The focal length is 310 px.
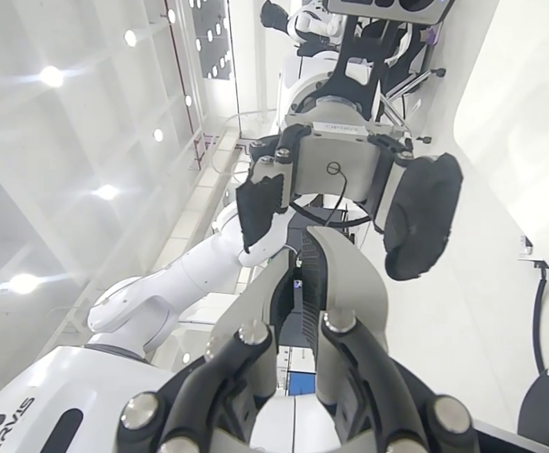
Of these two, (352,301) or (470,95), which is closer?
(352,301)

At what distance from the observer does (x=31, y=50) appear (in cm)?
449.4

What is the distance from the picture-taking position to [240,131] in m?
7.710

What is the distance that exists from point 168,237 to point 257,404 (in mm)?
7148

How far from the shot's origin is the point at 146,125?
20.774ft

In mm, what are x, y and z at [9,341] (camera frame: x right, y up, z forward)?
(-3630, -1618, 4463)

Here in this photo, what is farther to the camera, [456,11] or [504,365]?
[456,11]

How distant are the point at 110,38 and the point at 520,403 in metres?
6.839

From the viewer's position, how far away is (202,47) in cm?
701.4

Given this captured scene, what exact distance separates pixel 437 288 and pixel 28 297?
5357 mm

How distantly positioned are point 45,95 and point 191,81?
127.69 inches

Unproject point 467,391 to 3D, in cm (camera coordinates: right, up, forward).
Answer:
(102.6, -87.7, 149.4)

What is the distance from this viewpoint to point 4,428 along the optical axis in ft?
1.145

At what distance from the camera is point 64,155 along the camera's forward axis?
497.6cm

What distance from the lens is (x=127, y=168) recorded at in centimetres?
598.4

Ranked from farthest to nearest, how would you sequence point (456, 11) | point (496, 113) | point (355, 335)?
point (456, 11), point (496, 113), point (355, 335)

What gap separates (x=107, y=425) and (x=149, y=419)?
39.2 centimetres

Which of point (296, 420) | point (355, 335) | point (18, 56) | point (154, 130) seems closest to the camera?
point (355, 335)

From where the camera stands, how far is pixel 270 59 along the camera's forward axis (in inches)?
262.29

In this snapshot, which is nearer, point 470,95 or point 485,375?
point 470,95

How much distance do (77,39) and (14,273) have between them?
11.529 ft

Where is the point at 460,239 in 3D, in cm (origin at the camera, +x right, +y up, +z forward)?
(112.0, -8.3, 175.6)

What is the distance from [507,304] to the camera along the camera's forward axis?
4.223 ft
